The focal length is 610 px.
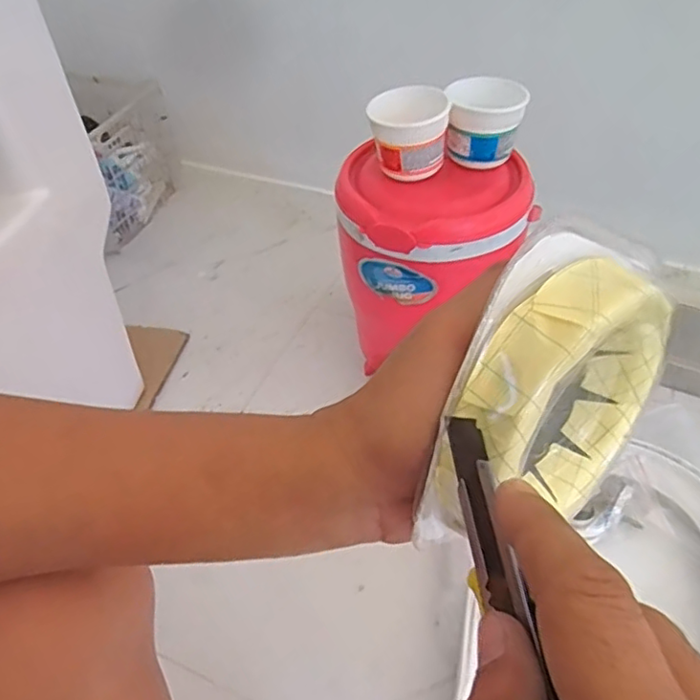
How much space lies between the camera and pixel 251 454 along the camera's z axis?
234 millimetres

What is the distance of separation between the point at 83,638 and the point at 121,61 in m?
1.248

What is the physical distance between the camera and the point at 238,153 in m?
1.462

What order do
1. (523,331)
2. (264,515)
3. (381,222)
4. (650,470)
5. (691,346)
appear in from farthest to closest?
1. (691,346)
2. (650,470)
3. (381,222)
4. (264,515)
5. (523,331)

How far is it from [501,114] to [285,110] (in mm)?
856

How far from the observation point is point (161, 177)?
52.43 inches

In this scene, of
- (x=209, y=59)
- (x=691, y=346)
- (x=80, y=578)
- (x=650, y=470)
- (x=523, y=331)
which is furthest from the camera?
(x=209, y=59)

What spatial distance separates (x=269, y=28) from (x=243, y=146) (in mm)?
296

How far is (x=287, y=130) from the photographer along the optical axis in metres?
1.449

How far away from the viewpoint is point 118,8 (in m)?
1.107

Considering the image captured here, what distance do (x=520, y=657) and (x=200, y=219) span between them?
122.9 cm

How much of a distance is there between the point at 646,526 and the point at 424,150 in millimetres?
513

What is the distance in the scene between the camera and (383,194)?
713 millimetres

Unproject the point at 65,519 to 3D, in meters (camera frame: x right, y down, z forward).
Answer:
(-0.110, 0.066, 0.236)

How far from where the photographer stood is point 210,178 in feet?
4.568

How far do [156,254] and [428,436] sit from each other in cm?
110.6

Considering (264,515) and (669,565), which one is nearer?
(264,515)

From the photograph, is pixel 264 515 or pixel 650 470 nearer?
pixel 264 515

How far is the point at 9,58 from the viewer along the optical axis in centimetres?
62.1

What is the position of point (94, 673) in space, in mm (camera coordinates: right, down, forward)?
(-112, 142, 268)

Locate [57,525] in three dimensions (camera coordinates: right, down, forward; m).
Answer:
(-0.114, 0.068, 0.237)

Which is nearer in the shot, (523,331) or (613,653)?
(613,653)

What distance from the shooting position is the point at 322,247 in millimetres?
1210
